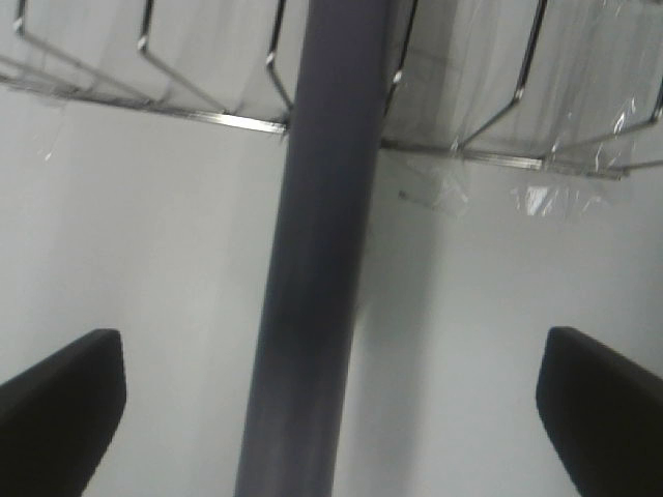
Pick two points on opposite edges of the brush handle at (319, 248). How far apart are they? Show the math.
Physical size ≈ 2.8 cm
Edges: (274, 242), (361, 254)
Apparent size = sqrt((361 - 274)^2 + (254 - 242)^2) = 88 px
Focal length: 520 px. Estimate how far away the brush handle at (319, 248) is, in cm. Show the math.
Depth = focal length * physical size / apparent size = 520 * 2.8 / 88 = 16.5 cm
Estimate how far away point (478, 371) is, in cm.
25.8
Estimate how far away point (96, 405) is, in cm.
10.6
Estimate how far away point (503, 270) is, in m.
0.252
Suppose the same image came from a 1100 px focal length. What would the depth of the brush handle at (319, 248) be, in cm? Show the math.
Depth = focal length * physical size / apparent size = 1100 * 2.8 / 88 = 35.0 cm
